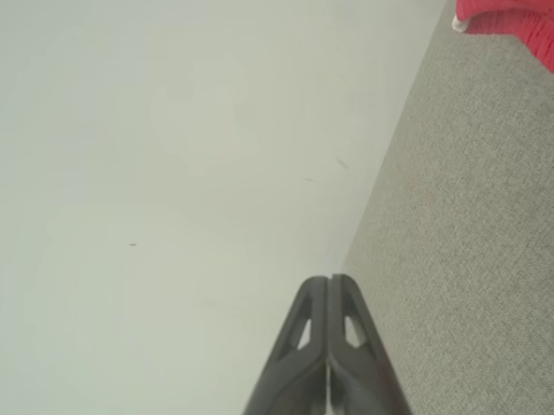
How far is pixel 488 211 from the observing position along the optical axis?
0.831ft

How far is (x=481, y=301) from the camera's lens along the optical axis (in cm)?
23.5

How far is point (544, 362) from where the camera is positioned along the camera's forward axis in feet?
0.579

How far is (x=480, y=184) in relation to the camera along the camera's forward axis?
269mm

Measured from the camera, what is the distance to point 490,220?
0.817 feet

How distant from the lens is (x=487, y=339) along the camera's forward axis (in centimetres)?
22.0

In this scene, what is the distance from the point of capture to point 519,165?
234mm

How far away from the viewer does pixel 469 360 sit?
230 mm

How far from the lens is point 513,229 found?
0.226m
